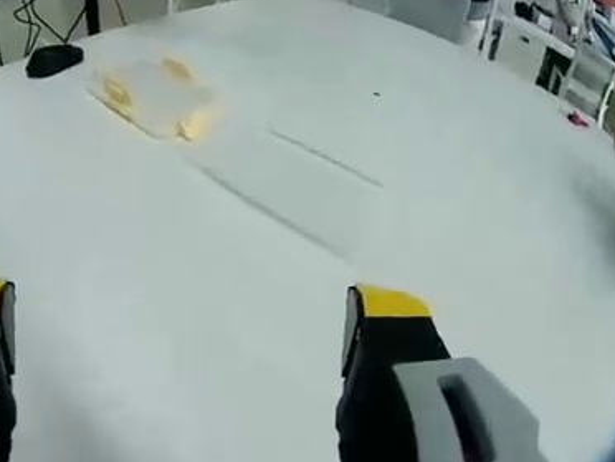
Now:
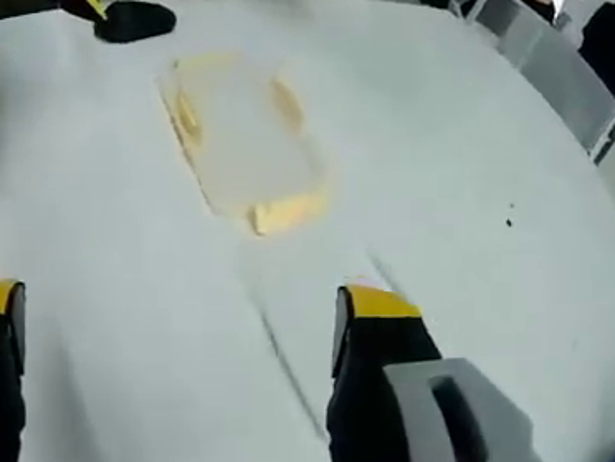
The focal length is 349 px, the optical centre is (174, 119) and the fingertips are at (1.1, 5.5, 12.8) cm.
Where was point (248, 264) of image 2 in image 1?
[188, 156]
